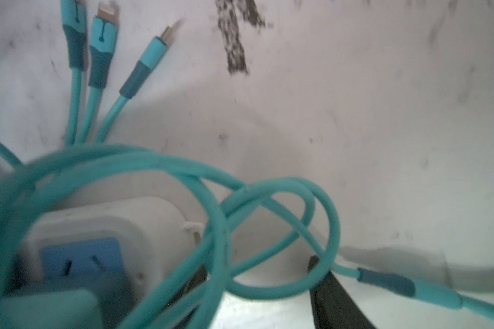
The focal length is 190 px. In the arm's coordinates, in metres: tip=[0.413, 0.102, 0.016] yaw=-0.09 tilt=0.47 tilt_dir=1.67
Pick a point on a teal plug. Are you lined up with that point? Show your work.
Teal plug: pixel (72, 9)
Spot straight below the gripper: (256, 263)
Offset right in the image ~ -0.095 m
Offset up in the image ~ 0.124 m
Image right, in the arm's axes = (cos(yaw), sin(yaw)) = (cos(-0.09), sin(-0.09)) = (0.996, -0.090)
Image up, in the arm's axes = (-sin(yaw), cos(yaw)) = (0.090, 0.996)
Move = offset right * image right + offset up * image up = -0.095 * (0.996, -0.090) + 0.124 * (0.090, 0.996) = (-0.083, 0.132) m
New position = tip + move = (0.413, 0.102) + (-0.083, 0.132) = (0.330, 0.234) m
Length of the move = sqrt((-0.083)**2 + 0.132**2) = 0.156 m
Lined up (within 0.02 m)? 0.156 >= 0.02, so no
